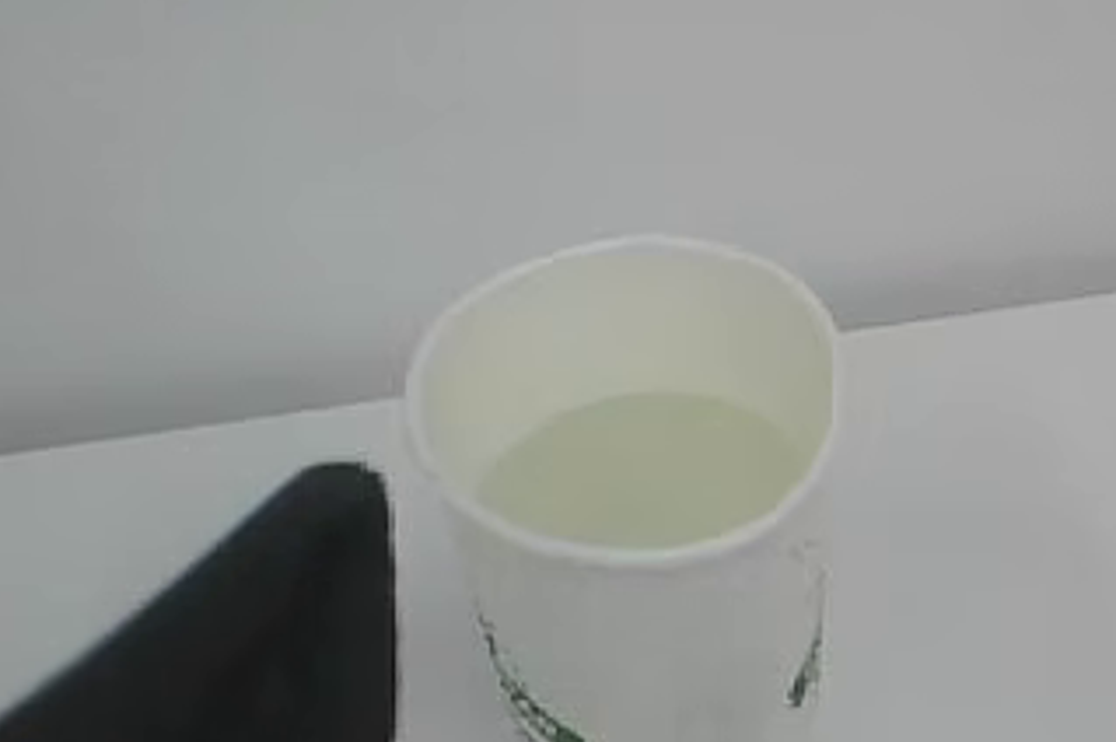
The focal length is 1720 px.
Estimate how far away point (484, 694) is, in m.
0.400
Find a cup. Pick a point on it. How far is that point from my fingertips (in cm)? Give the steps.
Where the fingertips would meet: at (816, 643), depth: about 12.0 cm
Cup: at (655, 666), depth: about 29.3 cm
Forward = object depth - fingertip depth = 29.3 - 12.0 = 17.3 cm
Right of the fingertips: about -2.3 cm
Down from the fingertips: about 5.5 cm
Total distance = sqrt(forward^2 + right^2 + down^2) = sqrt(17.3^2 + (-2.3)^2 + 5.5^2) = 18.3 cm
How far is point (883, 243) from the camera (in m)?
0.529
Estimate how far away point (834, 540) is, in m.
0.436
